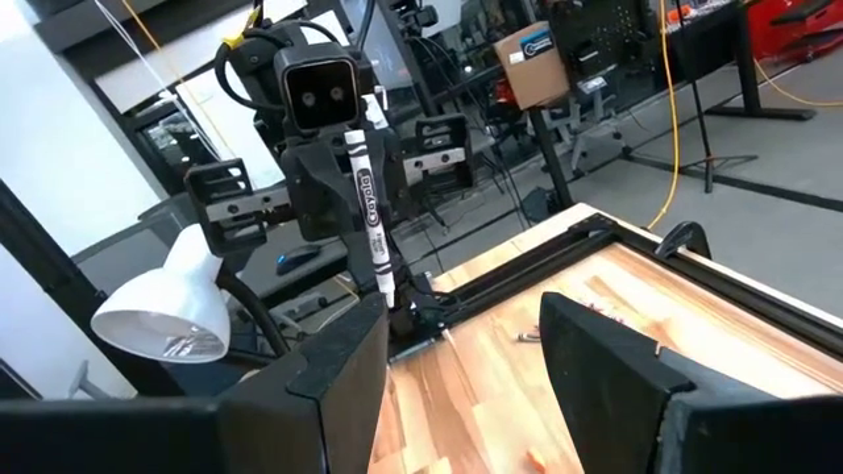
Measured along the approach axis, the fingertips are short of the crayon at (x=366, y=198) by 0.118 m.
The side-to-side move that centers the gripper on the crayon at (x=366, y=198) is 0.043 m left.
